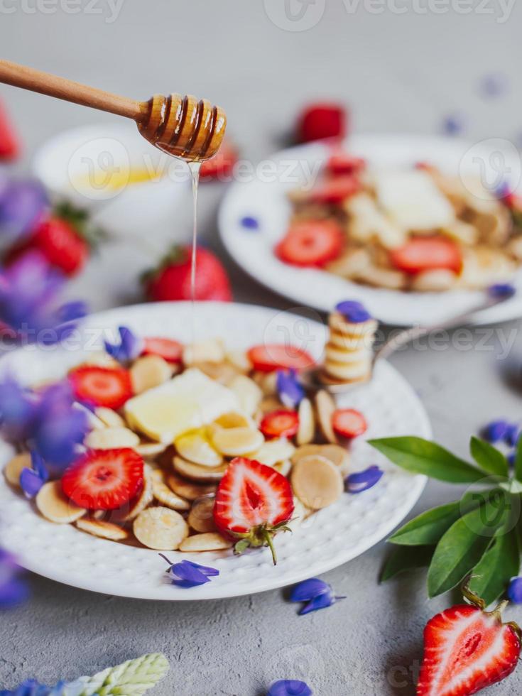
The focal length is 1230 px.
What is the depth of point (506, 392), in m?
0.66
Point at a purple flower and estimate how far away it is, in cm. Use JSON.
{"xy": [59, 425], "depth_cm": 54.6}
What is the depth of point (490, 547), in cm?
53.4
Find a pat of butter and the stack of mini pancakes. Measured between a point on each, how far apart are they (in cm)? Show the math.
Pat of butter: pixel (179, 406), depth ~ 57.3 cm
Stack of mini pancakes: pixel (349, 344), depth ~ 60.6 cm
Offset across the image ~ 8.7 cm
Depth offset = 60.6 - 57.3 = 3.3 cm
Distance = sqrt(offset across the image**2 + depth offset**2) = sqrt(8.7**2 + 3.3**2) = 9.3 cm
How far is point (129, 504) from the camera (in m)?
0.53
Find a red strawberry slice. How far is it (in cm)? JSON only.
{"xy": [252, 505], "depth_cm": 51.6}
